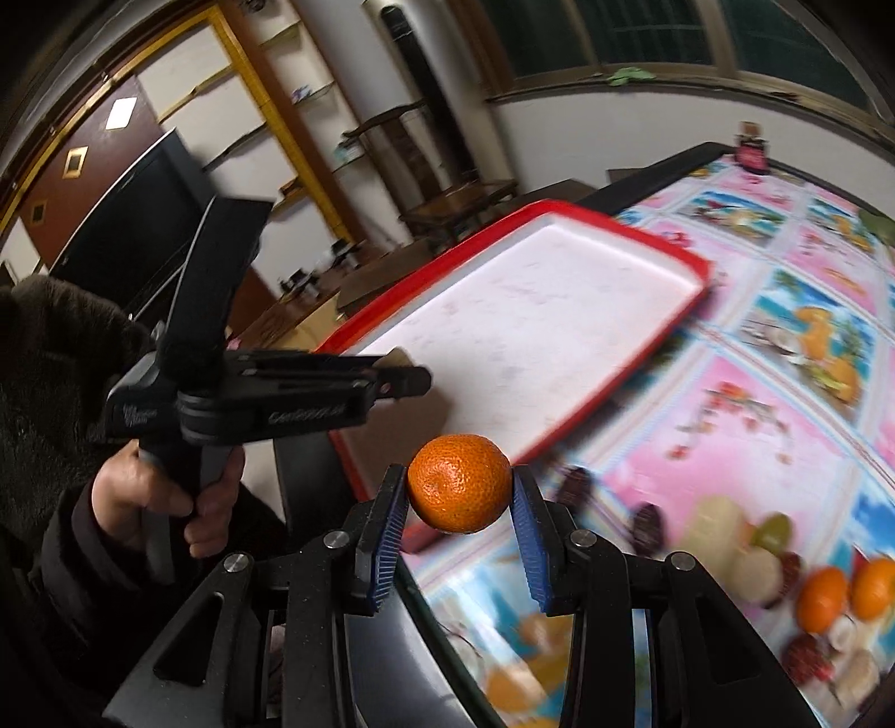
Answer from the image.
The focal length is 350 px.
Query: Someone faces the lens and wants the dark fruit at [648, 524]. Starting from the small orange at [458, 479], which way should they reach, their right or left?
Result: left
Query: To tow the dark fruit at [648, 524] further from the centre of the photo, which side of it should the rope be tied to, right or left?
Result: right
